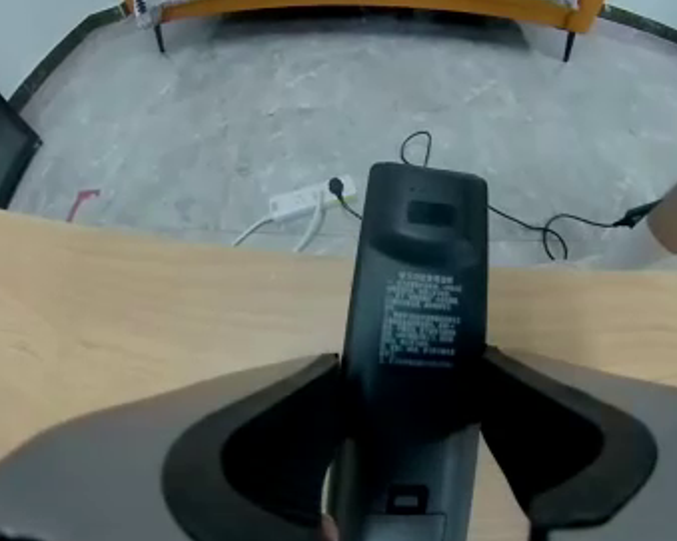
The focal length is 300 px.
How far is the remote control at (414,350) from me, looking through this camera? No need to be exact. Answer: 0.11m
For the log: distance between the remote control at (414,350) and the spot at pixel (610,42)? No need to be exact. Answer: 1.83m
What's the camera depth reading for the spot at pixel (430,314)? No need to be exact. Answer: 0.11m
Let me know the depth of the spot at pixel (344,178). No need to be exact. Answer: 0.71m
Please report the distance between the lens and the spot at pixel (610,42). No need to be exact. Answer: 0.82m
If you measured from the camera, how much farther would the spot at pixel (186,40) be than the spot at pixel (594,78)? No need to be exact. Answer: 0.30m
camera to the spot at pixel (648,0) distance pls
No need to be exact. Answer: 0.71m
